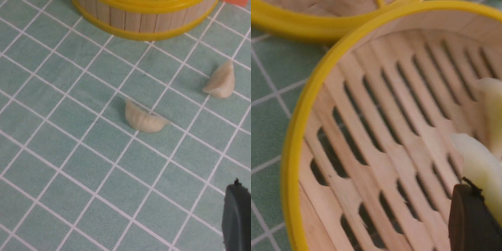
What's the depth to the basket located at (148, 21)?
About 0.377 m
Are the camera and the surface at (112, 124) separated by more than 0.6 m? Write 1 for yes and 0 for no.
0
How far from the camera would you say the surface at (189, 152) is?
About 0.363 m
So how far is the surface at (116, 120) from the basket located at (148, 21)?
About 0.124 m
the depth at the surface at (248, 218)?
About 0.087 m
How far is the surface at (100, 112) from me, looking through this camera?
About 0.376 m
